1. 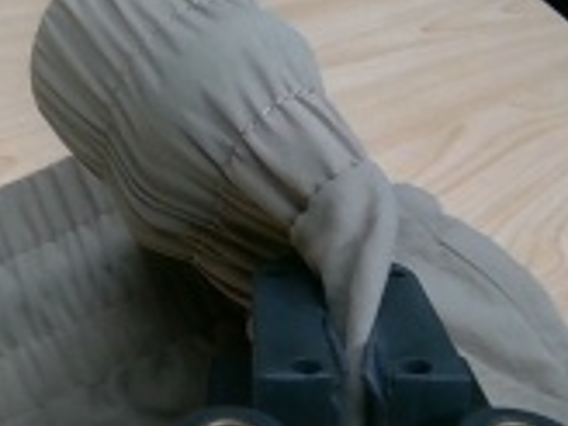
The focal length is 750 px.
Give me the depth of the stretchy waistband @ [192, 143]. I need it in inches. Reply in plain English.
Approximately 4.5 in.

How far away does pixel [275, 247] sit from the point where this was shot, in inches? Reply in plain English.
The depth is 4.9 in.

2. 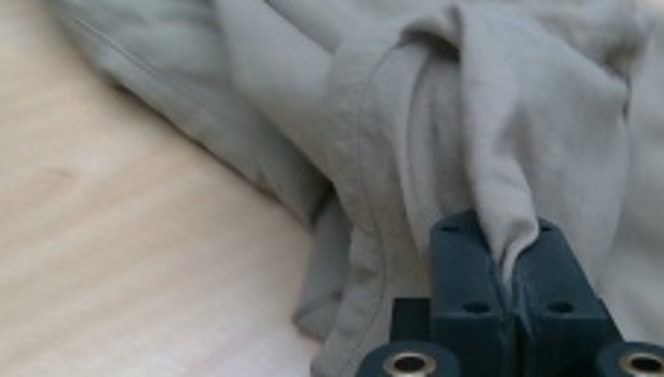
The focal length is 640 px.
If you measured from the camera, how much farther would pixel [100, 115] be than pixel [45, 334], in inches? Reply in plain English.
2.6 in behind.

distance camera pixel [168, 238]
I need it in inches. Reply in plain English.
Pixel [168, 238] sits about 8.5 in away.

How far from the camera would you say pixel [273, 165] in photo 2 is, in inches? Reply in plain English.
Close to 8.9 in.

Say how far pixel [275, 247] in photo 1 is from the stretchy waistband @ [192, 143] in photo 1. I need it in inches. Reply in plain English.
That's roughly 0.9 in.

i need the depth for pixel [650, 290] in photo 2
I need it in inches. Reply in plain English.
Around 7.4 in.

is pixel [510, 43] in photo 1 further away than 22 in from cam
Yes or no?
no

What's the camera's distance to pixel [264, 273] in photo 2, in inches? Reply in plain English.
It's 8.0 in away.

